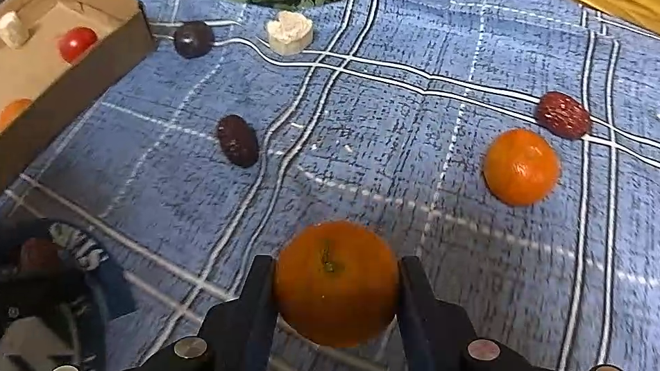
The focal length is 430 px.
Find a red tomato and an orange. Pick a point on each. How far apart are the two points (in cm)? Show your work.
Red tomato: pixel (75, 41), depth ≈ 25.7 cm
Orange: pixel (336, 279), depth ≈ 10.3 cm
Difference in the image plane ≈ 21.7 cm
Depth difference = 25.7 - 10.3 = 15.4 cm
Total distance = √(difference in the image plane² + depth difference²) = √(21.7² + 15.4²) = 26.6 cm
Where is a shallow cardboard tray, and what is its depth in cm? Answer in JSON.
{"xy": [51, 3], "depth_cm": 34.5}
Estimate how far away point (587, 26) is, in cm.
24.0
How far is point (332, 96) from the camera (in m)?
0.220
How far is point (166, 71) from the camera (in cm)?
25.8
